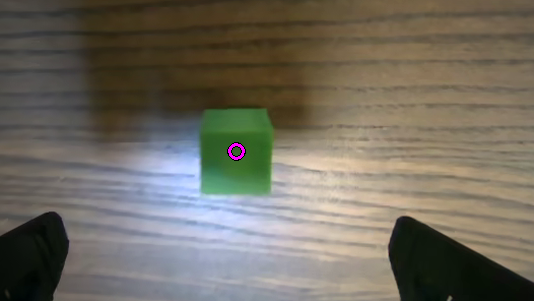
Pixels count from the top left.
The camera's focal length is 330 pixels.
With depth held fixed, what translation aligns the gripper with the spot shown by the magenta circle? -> Right 0.3 cm and up 1.1 cm.
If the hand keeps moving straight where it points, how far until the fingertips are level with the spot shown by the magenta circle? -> 2.8 cm.
